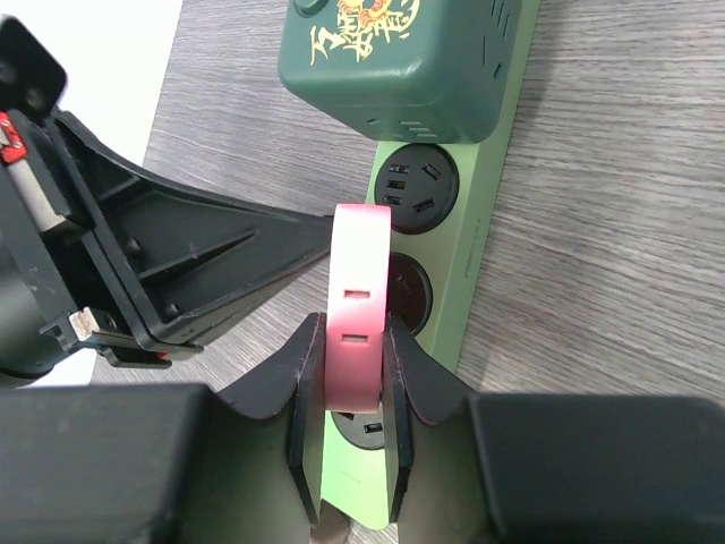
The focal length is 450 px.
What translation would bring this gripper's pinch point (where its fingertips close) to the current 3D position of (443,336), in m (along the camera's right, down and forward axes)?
(0.033, 0.007, 0.023)

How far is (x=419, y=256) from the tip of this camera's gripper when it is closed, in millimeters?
41

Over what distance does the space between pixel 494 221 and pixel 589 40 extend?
76 mm

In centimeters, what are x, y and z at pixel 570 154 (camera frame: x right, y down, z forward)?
(7.8, -4.4, 16.7)

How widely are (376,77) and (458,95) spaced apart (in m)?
0.026

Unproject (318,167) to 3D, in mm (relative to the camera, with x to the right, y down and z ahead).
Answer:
(-26, -60, 256)

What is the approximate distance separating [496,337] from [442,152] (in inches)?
3.01

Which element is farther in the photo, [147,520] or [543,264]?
[543,264]

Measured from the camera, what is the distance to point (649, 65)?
153mm

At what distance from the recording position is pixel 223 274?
0.574ft

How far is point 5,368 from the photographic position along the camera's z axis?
0.160m

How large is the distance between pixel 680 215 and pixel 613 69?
0.059 m

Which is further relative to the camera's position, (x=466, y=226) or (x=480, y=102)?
(x=466, y=226)

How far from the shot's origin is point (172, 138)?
1.229 feet

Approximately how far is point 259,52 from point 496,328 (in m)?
0.248

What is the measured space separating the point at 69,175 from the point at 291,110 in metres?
0.146

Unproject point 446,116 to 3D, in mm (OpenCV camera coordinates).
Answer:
(25, -47, 135)

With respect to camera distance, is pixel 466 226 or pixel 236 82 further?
pixel 236 82

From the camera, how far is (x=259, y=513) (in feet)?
0.198

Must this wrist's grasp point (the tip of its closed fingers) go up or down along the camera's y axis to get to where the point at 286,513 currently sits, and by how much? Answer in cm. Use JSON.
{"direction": "down", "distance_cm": 2.2}

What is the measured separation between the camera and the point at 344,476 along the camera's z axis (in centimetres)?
18.5

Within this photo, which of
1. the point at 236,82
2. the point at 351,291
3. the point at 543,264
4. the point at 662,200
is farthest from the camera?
the point at 236,82

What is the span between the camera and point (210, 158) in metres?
0.333

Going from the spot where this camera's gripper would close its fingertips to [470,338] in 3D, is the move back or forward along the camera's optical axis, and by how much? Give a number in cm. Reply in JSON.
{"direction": "forward", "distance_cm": 3.8}

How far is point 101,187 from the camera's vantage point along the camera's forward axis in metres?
0.172

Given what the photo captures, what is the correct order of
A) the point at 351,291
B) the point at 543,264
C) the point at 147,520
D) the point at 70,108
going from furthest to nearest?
the point at 70,108, the point at 543,264, the point at 351,291, the point at 147,520

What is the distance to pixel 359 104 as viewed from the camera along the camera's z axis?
0.134 metres
